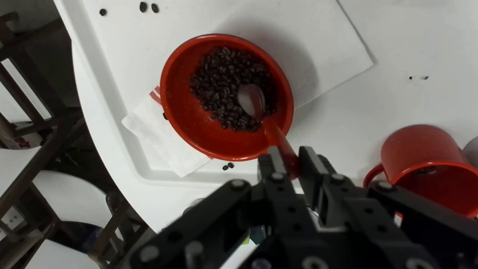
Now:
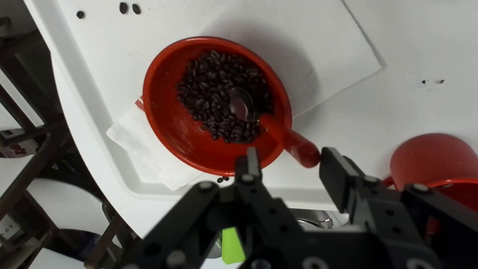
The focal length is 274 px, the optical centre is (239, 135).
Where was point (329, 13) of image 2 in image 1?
[328, 15]
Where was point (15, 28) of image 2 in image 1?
[22, 23]
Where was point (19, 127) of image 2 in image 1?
[27, 119]
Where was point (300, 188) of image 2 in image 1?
hidden
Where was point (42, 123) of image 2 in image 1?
[49, 116]
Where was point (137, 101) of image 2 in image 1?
[151, 93]
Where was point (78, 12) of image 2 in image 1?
[101, 10]
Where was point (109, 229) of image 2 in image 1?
[111, 222]
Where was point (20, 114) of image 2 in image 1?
[30, 107]
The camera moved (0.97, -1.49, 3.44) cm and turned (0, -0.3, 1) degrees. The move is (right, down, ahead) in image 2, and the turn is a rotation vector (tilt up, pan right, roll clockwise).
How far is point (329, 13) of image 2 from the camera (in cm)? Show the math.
Same point in image 1: (328, 15)
Lens distortion: small
With the camera's turn undone = (328, 15) rotated by (0, 0.3, -1) degrees = (327, 13)
Disparity in x = 327 - 329 = -2 px, too small to triangulate
Depth ~ 25.3 cm
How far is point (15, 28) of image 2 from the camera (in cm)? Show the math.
Same point in image 1: (22, 23)
Lens distortion: small
With the camera's turn undone = (22, 23) rotated by (0, 0.3, -1) degrees = (22, 27)
Disparity in x = 22 - 15 = 7 px, too small to triangulate
Depth ~ 128.9 cm
